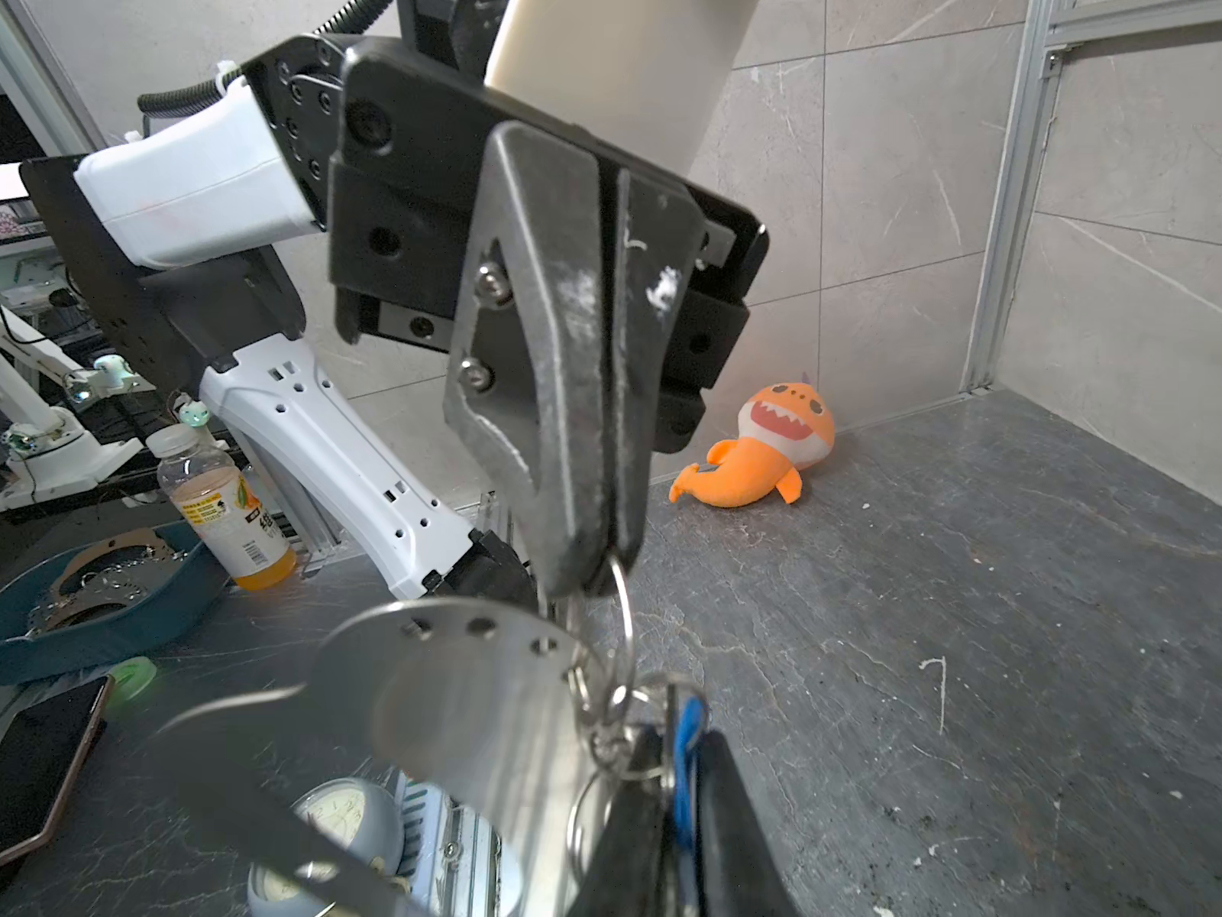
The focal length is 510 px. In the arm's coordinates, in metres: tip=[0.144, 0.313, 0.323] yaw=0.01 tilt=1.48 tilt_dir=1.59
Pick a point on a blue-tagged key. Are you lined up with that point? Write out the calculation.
Blue-tagged key: at (689, 727)
Going straight down, the gripper lands at: (676, 752)
Gap right in the picture ≈ 0.003 m
Gap up in the picture ≈ -0.004 m
Picture right, in the arm's axes = (cos(yaw), sin(yaw)) = (cos(0.01), sin(0.01)) = (1.000, 0.010)
Picture up, in the arm's axes = (-sin(yaw), cos(yaw)) = (-0.010, 1.000)
Move = gap right * picture right + gap up * picture up = 0.003 * (1.000, 0.010) + (-0.004) * (-0.010, 1.000) = (0.003, -0.004) m
Target = tip + move = (0.144, 0.313) + (0.003, -0.004) = (0.147, 0.309) m
Length of the move = sqrt(0.003^2 + (-0.004)^2) = 0.005 m
Lined up (within 0.02 m)? 0.005 < 0.02, so yes
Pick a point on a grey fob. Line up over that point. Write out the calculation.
Grey fob: at (688, 826)
Going straight down, the gripper lands at: (676, 752)
Gap right in the picture ≈ 0.003 m
Gap up in the picture ≈ -0.017 m
Picture right, in the arm's axes = (cos(yaw), sin(yaw)) = (cos(0.01), sin(0.01)) = (1.000, 0.010)
Picture up, in the arm's axes = (-sin(yaw), cos(yaw)) = (-0.010, 1.000)
Move = gap right * picture right + gap up * picture up = 0.003 * (1.000, 0.010) + (-0.017) * (-0.010, 1.000) = (0.003, -0.017) m
Target = tip + move = (0.144, 0.313) + (0.003, -0.017) = (0.147, 0.296) m
Length of the move = sqrt(0.003^2 + (-0.017)^2) = 0.017 m
Already lined up (within 0.02 m)? 0.017 < 0.02, so yes
